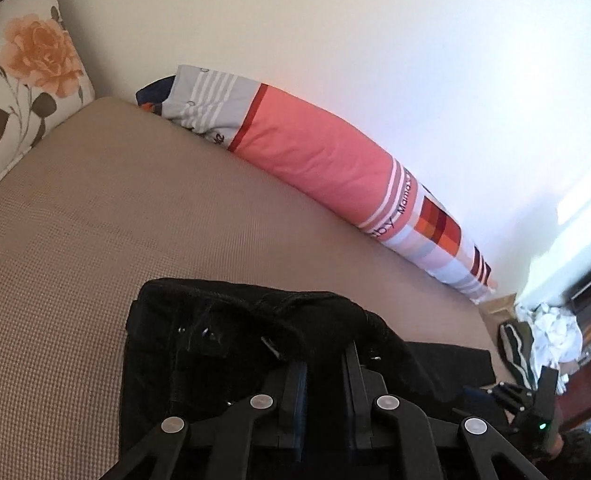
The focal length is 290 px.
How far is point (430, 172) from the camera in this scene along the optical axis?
2.028 feet

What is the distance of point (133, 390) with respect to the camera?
6.25 inches

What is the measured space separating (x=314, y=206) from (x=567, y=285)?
159.7 centimetres

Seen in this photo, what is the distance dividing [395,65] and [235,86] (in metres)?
0.297

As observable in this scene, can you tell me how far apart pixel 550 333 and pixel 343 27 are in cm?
156.2

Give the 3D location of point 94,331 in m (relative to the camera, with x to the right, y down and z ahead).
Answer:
(-0.155, 0.063, 0.173)

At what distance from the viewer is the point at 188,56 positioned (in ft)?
1.389

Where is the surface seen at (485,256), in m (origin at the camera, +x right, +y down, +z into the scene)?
(0.634, 0.041, 0.825)

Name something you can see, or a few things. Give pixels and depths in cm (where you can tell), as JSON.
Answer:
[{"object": "floral pillow", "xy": [16, 70]}, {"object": "beige bed", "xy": [86, 233], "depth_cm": 21.7}]

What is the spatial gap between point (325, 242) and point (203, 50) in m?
0.412

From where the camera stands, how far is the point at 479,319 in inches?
31.78

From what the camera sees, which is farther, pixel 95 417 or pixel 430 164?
pixel 430 164

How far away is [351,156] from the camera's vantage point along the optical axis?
507mm

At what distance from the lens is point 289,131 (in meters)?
0.465

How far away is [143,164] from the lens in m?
0.324

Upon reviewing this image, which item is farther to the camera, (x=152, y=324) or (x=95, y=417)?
(x=152, y=324)

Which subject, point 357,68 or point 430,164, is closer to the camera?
point 357,68

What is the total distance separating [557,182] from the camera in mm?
639
